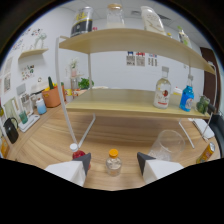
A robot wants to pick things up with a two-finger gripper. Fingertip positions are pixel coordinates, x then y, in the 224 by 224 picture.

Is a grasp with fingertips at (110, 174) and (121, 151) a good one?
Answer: Yes

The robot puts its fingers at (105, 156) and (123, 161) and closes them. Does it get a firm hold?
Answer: Yes

